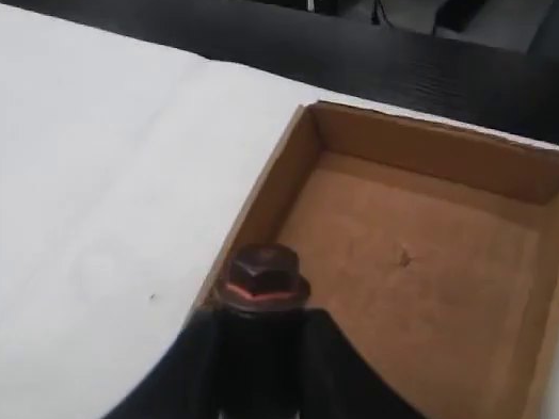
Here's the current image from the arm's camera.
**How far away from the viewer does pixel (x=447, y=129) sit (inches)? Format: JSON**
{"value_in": 11.4}

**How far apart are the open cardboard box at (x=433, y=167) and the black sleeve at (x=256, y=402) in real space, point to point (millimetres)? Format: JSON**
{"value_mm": 234}

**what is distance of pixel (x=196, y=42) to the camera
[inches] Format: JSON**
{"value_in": 16.6}

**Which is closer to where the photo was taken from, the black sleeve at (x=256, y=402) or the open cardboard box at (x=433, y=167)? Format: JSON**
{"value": "black sleeve"}

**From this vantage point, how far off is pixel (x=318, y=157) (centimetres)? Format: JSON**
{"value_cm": 33.8}

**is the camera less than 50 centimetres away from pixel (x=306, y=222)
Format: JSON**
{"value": true}

